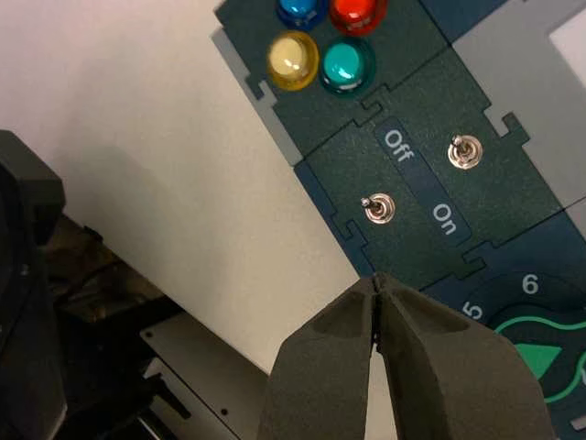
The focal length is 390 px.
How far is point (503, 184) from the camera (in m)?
0.198
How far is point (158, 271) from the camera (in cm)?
37.5
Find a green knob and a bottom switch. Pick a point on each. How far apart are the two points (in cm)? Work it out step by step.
Green knob: pixel (551, 344), depth ≈ 17.9 cm
Bottom switch: pixel (377, 209), depth ≈ 22.1 cm
Offset across the image ≈ 10.0 cm
Depth offset = 22.1 − 17.9 = 4.2 cm
Total distance = √(offset across the image² + depth offset²) = √(10.0² + 4.2²) = 10.8 cm
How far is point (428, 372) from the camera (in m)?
0.077
